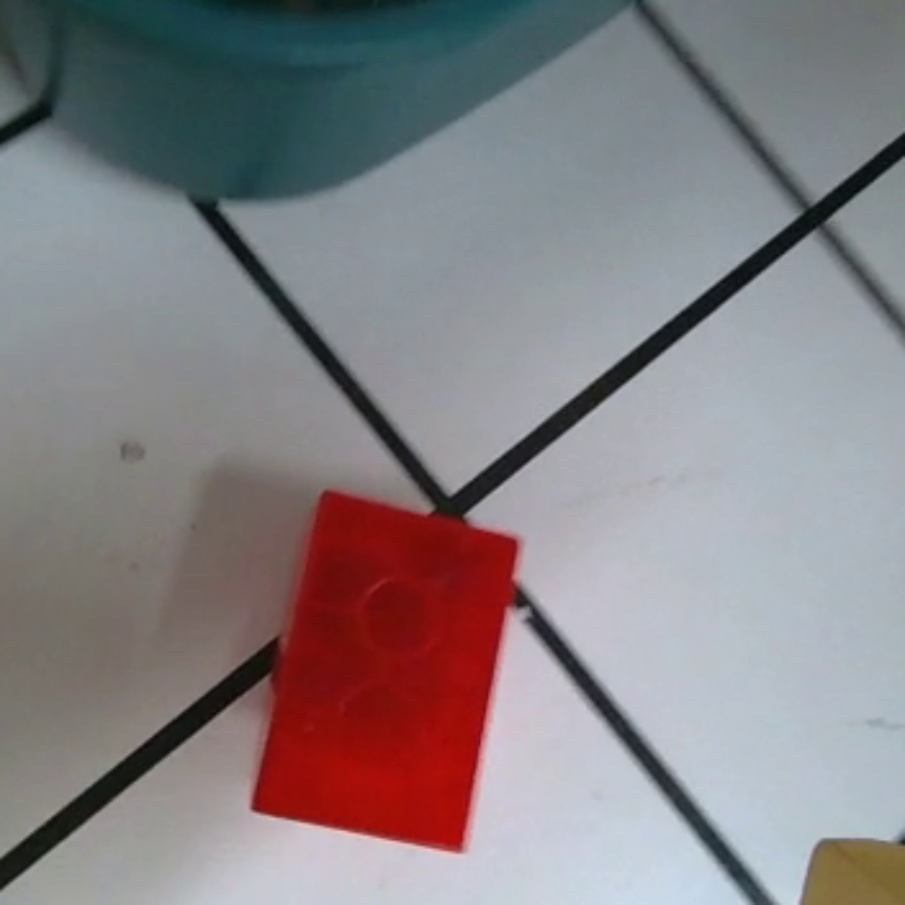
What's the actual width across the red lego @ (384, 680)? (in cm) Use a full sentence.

A grasp on the red lego @ (384, 680) requires a jaw opening of about 3.2 centimeters.

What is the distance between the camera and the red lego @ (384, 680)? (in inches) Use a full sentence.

Looking through the camera, the red lego @ (384, 680) is about 5.9 inches away.

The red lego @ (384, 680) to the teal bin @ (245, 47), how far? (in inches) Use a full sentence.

Going straight from the red lego @ (384, 680) to the teal bin @ (245, 47) covers 3.4 inches.

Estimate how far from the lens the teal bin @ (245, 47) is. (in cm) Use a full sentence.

The teal bin @ (245, 47) appears at a camera distance of 11.5 centimeters.

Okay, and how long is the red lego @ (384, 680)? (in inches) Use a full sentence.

The object referred to as the red lego @ (384, 680) is roughly 1.8 inches long.

